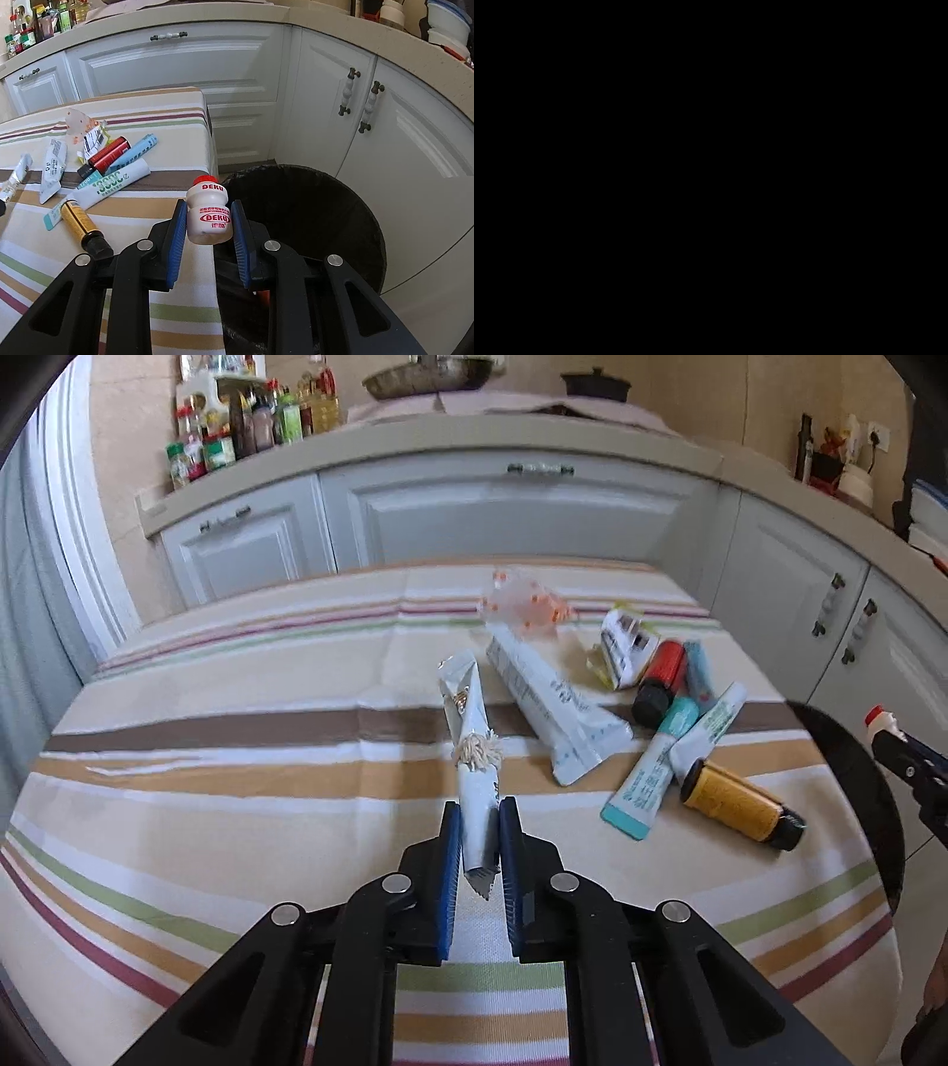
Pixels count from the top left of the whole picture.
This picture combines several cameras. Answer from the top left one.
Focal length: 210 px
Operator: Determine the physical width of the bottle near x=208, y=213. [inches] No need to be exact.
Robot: Width-wise, the bottle near x=208, y=213 comes in at 1in.
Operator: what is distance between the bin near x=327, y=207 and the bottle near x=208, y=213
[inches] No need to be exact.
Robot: The estimated distance from the bottle near x=208, y=213 to the bin near x=327, y=207 is 11in.
